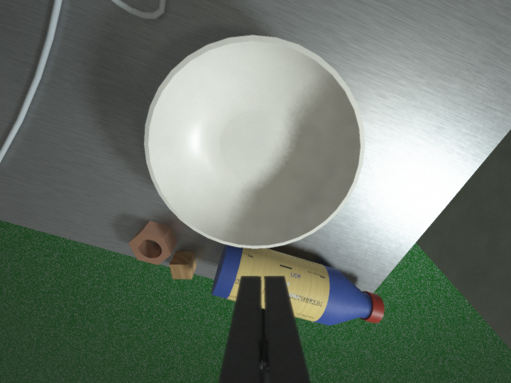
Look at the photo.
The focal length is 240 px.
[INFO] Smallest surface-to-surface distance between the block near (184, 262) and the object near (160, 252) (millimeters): 7
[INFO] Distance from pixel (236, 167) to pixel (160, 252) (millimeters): 128
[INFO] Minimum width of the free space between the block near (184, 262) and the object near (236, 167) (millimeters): 68
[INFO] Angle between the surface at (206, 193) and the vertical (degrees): 47
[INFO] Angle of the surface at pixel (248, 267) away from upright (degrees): 35
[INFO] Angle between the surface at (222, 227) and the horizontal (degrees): 65
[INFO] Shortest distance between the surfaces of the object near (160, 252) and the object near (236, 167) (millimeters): 55
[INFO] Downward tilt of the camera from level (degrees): 63
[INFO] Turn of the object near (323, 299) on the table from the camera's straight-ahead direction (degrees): 74
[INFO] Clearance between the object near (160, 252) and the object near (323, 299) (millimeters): 51
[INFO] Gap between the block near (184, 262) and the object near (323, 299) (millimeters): 26
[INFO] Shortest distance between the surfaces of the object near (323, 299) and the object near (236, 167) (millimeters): 17
